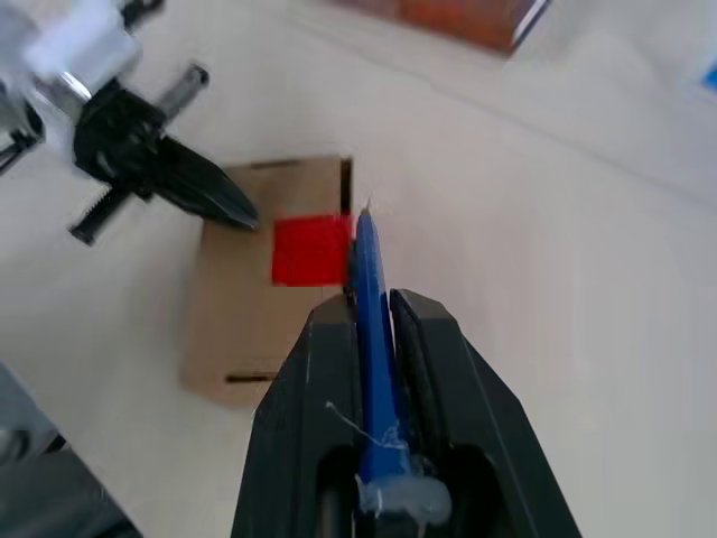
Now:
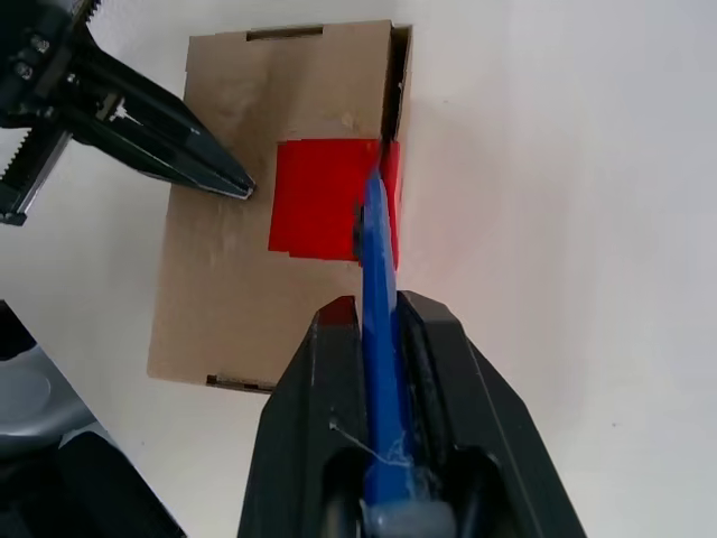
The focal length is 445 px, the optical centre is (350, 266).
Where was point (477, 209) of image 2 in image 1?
[398, 249]
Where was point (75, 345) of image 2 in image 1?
[75, 388]
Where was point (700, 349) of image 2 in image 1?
[554, 315]
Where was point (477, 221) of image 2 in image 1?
[399, 256]
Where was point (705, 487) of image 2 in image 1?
[580, 406]
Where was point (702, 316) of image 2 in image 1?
[550, 295]
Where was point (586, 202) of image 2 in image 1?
[466, 238]
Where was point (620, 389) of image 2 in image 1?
[511, 349]
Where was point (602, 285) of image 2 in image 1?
[485, 285]
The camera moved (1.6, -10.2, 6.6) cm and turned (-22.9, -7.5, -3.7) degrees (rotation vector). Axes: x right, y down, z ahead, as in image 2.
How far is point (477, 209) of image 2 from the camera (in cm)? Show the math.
In image 1: (398, 249)
Lens distortion: small
With the camera's turn undone = (398, 249) rotated by (22.9, 7.5, 3.7) degrees = (475, 60)
Parallax in y = 60 - 209 = -149 px
Pixels from centre = 60 - 266 = -206 px
Depth = (focal length * move down - pixels from centre * move ahead) / parallax = (445 * (-10.2) - (-206) * 6.6) / (-149) = (-4539 - (-1359.6)) / (-149) = -3179.4 / (-149) = 21.3 cm
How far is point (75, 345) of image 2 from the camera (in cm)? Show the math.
In image 1: (75, 388)
Lens distortion: small
With the camera's turn undone = (75, 388) rotated by (22.9, 7.5, 3.7) degrees = (153, 190)
Parallax in y = 190 - 345 = -155 px
Pixels from centre = 190 - 266 = -76 px
Depth = (focal length * move down - pixels from centre * move ahead) / parallax = (445 * (-10.2) - (-76) * 6.6) / (-155) = (-4539 - (-501.6)) / (-155) = -4037.4 / (-155) = 26.0 cm
